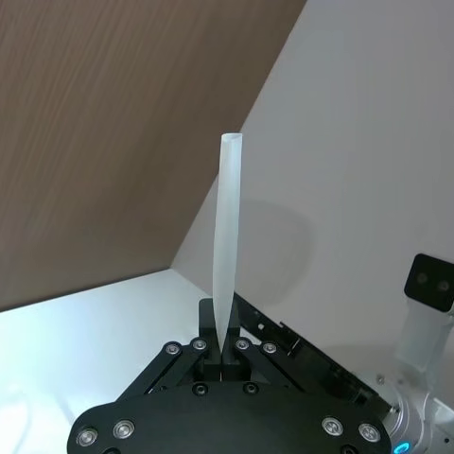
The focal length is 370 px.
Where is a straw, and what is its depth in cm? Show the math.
Location: (225, 246)
Edges: (219, 349), (232, 134)
Apparent size = √((232 - 219)² + (349 - 134)²) = 215 px
True size ≈ 9.5 cm
Depth = focal length × true size / apparent size = 370 × 9.5 / 215 = 16.3 cm
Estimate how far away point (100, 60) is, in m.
0.397
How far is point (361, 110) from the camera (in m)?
0.671
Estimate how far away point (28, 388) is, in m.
0.400
